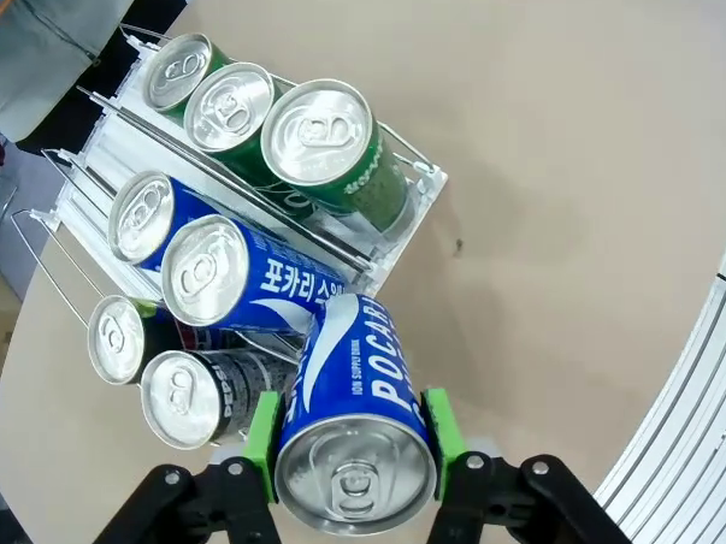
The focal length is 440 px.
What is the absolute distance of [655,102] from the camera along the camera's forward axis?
27.7cm

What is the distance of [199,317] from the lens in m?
0.186

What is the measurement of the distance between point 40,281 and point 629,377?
1.978ft

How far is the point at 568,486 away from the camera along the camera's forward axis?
8.9 cm

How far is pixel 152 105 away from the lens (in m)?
0.217

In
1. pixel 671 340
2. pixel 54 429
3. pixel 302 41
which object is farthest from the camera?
pixel 54 429

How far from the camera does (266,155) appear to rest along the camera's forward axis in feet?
0.616

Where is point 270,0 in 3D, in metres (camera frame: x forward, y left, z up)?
(0.382, 0.095, 0.282)

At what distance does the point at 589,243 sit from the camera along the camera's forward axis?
0.922 ft

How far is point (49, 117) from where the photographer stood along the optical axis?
46.6cm

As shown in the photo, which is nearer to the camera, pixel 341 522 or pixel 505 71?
pixel 341 522

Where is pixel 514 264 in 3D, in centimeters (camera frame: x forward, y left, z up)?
(29.3, -10.7, 0.6)

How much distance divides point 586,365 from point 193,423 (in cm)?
25.4

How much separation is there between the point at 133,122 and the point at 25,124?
0.782ft

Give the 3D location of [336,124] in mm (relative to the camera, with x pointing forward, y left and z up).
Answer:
(185, 12, 65)

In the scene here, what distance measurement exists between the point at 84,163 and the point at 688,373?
700 millimetres

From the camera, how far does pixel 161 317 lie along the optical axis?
0.763 feet

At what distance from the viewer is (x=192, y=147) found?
0.371 m

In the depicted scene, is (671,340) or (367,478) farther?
(671,340)

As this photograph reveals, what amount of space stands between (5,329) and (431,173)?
81.06 inches

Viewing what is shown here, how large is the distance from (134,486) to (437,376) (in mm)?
318

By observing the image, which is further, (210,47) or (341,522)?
(210,47)

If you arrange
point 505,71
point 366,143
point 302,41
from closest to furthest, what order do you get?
point 366,143, point 505,71, point 302,41
